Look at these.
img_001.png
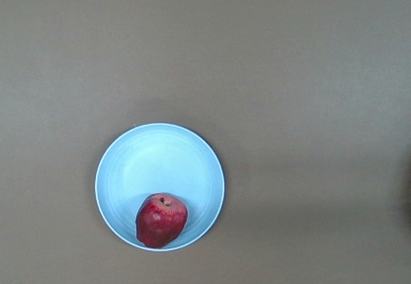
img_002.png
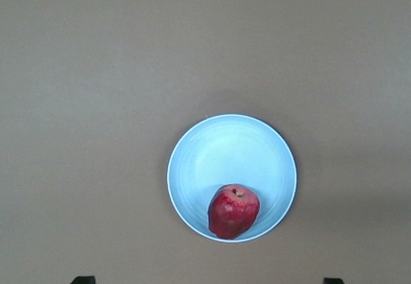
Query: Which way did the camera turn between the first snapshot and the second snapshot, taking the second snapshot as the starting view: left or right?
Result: right
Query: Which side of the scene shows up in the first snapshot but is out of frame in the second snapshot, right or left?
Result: right
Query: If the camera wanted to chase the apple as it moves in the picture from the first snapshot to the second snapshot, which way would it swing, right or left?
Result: right
